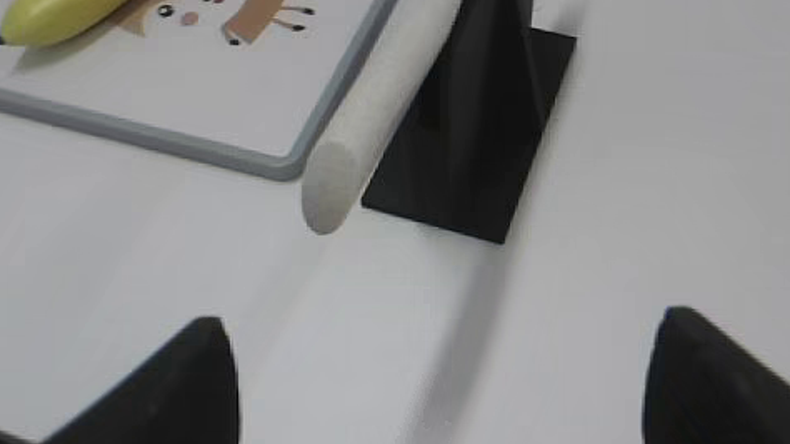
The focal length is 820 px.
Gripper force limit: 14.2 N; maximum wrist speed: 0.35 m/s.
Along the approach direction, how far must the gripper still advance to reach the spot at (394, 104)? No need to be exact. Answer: ~17 cm
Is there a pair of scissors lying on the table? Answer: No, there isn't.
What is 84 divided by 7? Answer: 84 divided by 7 is 12.
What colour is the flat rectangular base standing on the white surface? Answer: The flat rectangular base is black.
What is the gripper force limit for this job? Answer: The gripper force limit is 14.2 N.
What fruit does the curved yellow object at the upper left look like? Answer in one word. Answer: Banana
